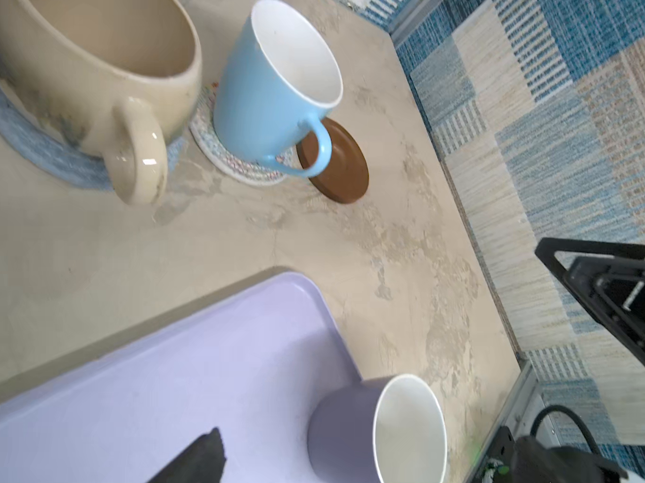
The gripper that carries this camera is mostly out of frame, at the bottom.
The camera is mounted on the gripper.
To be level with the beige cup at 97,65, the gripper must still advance 121 millimetres.
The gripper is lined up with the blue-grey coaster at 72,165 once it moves 193 millimetres left and 53 millimetres up.
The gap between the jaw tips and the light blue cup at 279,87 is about 231 millimetres.
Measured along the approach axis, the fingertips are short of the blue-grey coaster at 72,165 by 158 millimetres.
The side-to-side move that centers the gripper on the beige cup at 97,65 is 129 millimetres left.
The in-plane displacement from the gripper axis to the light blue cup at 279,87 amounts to 60 millimetres left and 97 millimetres up.
